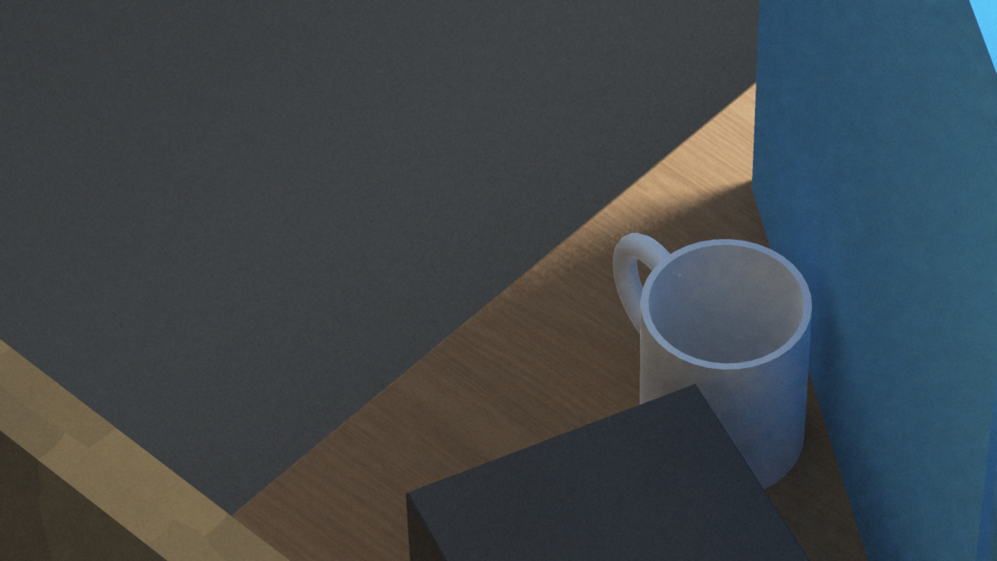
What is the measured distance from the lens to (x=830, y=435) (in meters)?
1.619

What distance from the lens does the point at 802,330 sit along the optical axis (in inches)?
61.15

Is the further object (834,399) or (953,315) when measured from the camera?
(834,399)

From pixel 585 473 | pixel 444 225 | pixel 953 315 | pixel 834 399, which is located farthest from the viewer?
pixel 444 225

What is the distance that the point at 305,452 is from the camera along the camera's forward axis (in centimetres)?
242.0

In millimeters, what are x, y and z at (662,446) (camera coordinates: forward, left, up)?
(1505, -61, -62)

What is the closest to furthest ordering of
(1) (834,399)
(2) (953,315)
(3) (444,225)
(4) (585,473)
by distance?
(2) (953,315), (4) (585,473), (1) (834,399), (3) (444,225)

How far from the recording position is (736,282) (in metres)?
1.599

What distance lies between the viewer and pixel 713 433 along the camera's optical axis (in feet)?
4.949

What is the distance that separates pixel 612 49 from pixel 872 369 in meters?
1.138

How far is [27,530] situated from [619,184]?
1542 millimetres

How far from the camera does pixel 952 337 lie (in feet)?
4.481

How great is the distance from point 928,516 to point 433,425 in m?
0.256

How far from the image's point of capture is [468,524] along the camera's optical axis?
1483 millimetres

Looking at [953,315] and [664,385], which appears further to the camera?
[664,385]

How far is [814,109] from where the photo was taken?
1545 mm

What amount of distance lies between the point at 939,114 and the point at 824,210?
227mm

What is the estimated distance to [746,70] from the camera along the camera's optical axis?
103.11 inches

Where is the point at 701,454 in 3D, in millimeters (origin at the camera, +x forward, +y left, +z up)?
(1502, -76, -65)

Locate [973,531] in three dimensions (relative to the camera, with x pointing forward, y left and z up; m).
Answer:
(1.380, -0.163, -0.086)

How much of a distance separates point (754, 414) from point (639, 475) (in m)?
0.086

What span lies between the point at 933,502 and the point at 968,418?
8.5cm
